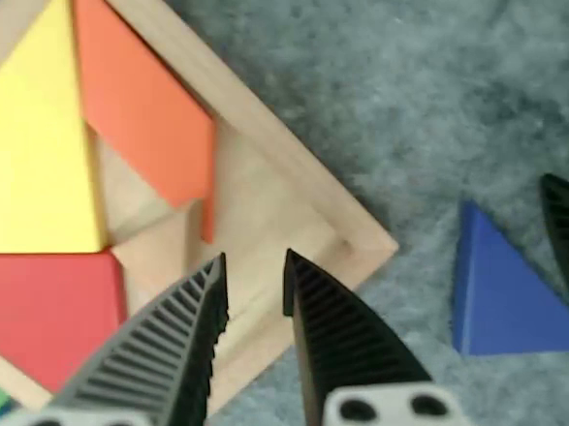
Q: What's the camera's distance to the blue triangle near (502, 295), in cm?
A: Approximately 13.1 centimeters.
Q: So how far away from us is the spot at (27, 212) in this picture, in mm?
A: 121 millimeters or so.
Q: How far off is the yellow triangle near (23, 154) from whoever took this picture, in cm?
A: It's about 11.6 centimeters away.
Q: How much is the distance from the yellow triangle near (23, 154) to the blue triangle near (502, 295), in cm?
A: Best guess: 13.9 centimeters.
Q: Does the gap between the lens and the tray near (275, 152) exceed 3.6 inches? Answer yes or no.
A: yes
